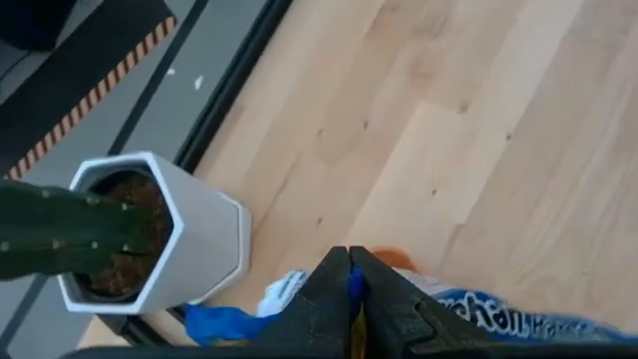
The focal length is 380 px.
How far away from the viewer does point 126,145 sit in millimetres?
1575

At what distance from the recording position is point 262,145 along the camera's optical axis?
440 mm

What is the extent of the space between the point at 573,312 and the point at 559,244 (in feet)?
0.180

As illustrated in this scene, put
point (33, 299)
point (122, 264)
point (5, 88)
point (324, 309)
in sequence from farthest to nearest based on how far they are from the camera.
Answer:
point (5, 88), point (33, 299), point (122, 264), point (324, 309)

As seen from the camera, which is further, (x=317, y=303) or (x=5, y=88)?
(x=5, y=88)

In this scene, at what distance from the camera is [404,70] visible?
1.336ft

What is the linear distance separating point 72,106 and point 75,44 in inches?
13.85

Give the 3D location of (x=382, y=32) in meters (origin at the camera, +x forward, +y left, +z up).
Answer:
(0.426, -0.070, 0.160)

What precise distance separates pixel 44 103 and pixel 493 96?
2173mm

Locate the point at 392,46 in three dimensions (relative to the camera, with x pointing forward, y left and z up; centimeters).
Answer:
(41.8, -7.9, 14.2)

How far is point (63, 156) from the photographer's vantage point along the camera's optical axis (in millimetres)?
1755

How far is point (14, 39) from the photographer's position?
6.326ft

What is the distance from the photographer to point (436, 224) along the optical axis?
356mm

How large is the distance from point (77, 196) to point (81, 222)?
1.8cm

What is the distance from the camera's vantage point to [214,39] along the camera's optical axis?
156.0 centimetres

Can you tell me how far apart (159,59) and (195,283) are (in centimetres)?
158.3

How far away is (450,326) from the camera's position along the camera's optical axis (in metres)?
0.060

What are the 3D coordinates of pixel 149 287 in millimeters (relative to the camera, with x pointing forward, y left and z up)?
(276, 124, -79)

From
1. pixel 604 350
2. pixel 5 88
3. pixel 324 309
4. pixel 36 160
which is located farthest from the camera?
pixel 5 88

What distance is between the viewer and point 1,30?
1.853 metres

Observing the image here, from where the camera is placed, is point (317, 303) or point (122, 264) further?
point (122, 264)

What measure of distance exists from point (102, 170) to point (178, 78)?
4.476 feet

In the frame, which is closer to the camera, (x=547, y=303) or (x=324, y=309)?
(x=324, y=309)
